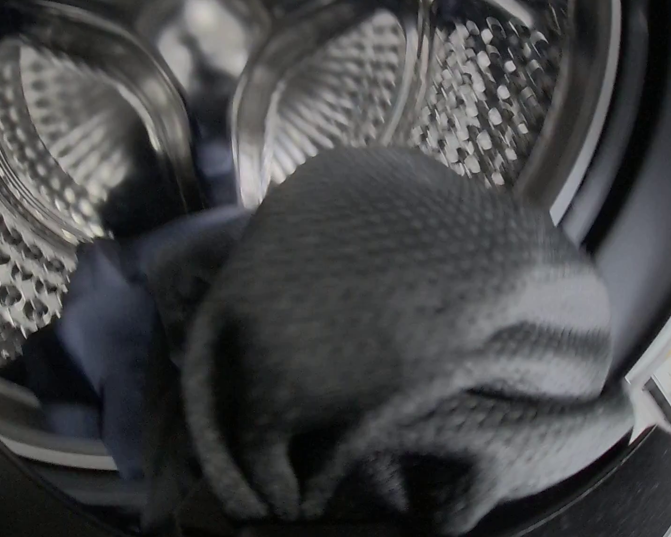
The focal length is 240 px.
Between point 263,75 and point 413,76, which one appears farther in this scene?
point 413,76

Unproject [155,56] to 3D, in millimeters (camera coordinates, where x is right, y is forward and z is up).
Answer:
(-134, 111, 157)

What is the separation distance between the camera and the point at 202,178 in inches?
7.93

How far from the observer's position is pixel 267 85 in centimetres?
16.5

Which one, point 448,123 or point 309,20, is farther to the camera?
point 448,123

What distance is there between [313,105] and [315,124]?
0.024m

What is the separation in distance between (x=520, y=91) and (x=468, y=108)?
0.208ft

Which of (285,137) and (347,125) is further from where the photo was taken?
(347,125)

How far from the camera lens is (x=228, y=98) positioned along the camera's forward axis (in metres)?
0.157

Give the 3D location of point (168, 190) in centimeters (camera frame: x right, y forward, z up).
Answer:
(-16.6, 20.2, 7.5)

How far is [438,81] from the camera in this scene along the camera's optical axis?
227 mm

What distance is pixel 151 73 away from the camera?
0.118 metres

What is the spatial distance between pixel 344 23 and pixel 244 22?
0.325ft

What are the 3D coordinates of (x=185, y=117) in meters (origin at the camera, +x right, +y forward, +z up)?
(-0.123, 0.155, 0.123)

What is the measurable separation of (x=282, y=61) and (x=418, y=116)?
0.599ft

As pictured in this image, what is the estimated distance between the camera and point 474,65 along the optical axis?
18.6 cm

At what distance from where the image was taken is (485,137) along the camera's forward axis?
21.0cm

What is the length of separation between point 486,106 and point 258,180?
9.93 inches

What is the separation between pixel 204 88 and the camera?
14.5cm

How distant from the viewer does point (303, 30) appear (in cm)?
14.6

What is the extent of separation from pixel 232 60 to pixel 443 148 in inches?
9.41
